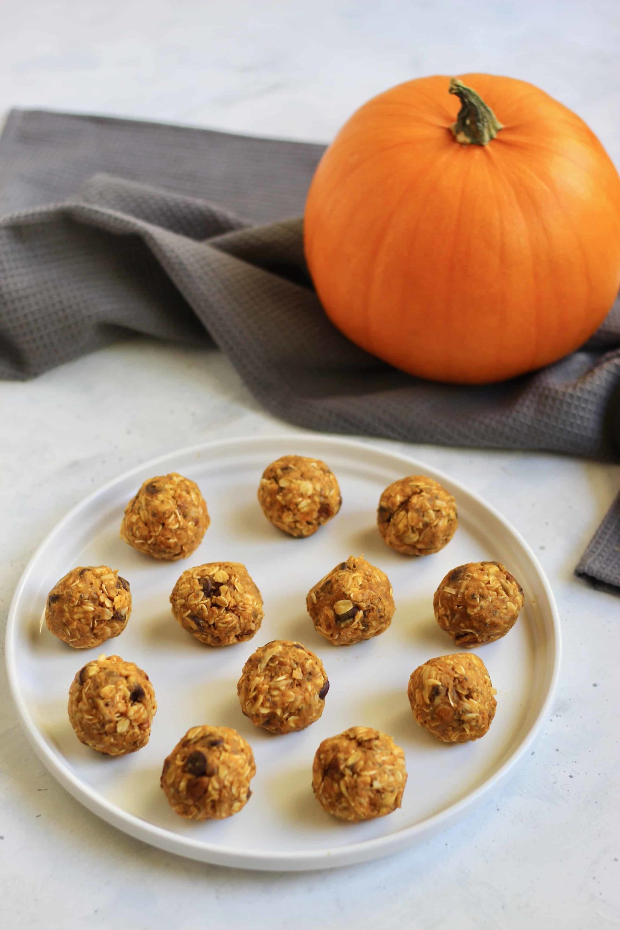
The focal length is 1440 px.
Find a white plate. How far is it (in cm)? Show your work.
Pixel: (285, 618)
Endpoints: (7, 655), (557, 662)
Size in pixels = √((557 - 7)² + (662 - 655)²) = 550 px
True size ≈ 26.2 cm
Depth = focal length × true size / size in pixels = 1440 × 26.2 / 550 = 68.6 cm
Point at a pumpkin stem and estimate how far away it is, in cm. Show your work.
Pixel: (472, 117)
Endpoints: (456, 77), (484, 144)
Size in pixels = √((484 - 456)² + (144 - 77)²) = 73 px
True size ≈ 3.9 cm
Depth = focal length × true size / size in pixels = 1440 × 3.9 / 73 = 76.9 cm
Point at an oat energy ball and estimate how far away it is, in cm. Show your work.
Pixel: (112, 706)
Endpoints: (101, 656), (122, 754)
Size in pixels = √((122 - 101)² + (754 - 656)²) = 100 px
True size ≈ 4.4 cm
Depth = focal length × true size / size in pixels = 1440 × 4.4 / 100 = 63.4 cm
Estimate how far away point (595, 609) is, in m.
0.729
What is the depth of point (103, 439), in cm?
81.7
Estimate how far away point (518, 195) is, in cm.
75.7
